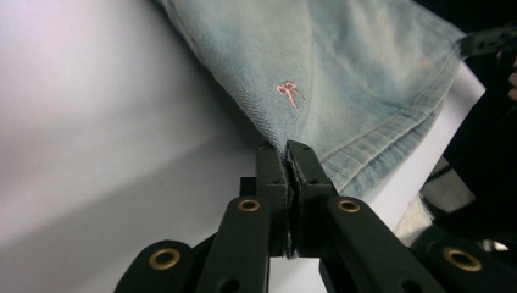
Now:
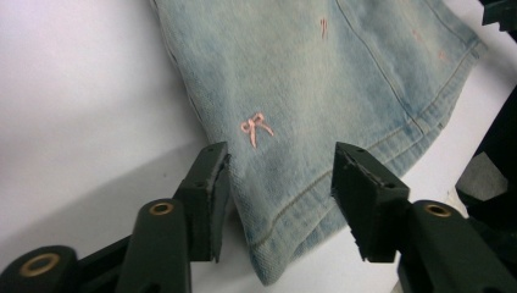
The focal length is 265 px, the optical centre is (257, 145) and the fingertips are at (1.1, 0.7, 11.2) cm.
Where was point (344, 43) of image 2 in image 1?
[323, 62]
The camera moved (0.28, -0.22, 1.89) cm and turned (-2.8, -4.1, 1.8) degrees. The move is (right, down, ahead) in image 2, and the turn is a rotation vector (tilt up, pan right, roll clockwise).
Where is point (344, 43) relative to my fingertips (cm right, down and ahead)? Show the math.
In image 1: (323, 62)
Lens distortion: small
Corrected for the turn = (323, 62) rotated by (2.8, 4.1, -1.8) degrees = (342, 43)
Parallax in x = 342 - 344 = -2 px, too small to triangulate
Estimated depth ≈ 23.1 cm
Right of the camera = (x - centre x) * depth / focal length = (344 - 257) * 23.1 / 265 = 7.6 cm
Down from the camera = (y - centre y) * depth / focal length = (43 - 145) * 23.1 / 265 = -8.9 cm
Offset = (right, down, depth) - fingertips = (7.6, -8.9, 23.1) - (1.1, 0.7, 11.2) = (6.5, -9.6, 11.9) cm
Between the fingers? no
